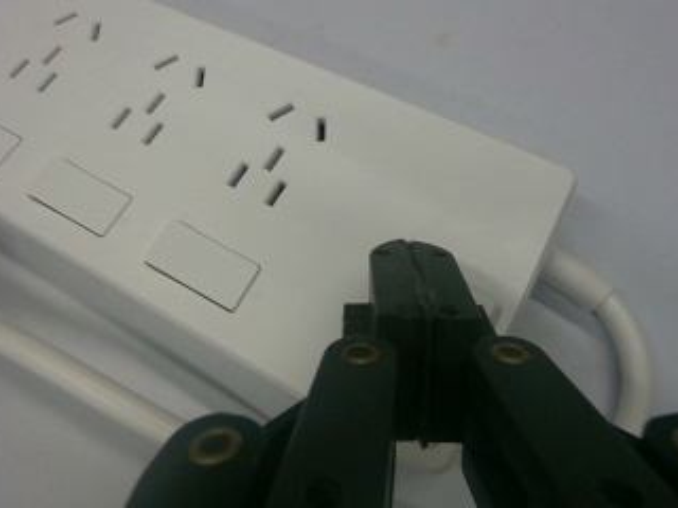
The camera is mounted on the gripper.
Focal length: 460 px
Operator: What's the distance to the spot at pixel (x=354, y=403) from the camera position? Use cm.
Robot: 6.1
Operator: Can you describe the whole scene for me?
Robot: A white power strip with slotted outlets and rectangular buttons lies at an angle on a pale surface. A dark gripper with its jaws closed reaches in from the bottom of the view, and a thick white cable curves away from the strip's right end.
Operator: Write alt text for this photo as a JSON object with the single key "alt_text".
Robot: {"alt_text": "A dark robotic gripper with closed jaws in front of a white power strip on a pale surface"}
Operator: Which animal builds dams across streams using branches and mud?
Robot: The beaver
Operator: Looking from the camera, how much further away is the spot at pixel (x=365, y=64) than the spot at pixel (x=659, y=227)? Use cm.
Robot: 3.4
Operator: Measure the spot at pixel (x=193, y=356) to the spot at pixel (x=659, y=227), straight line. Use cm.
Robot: 14.7
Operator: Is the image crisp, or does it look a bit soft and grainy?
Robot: It looks a bit soft and grainy.
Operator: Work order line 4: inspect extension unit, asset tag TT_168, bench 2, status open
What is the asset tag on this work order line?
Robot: TT_168
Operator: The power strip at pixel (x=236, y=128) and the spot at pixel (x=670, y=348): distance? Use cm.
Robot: 14.0
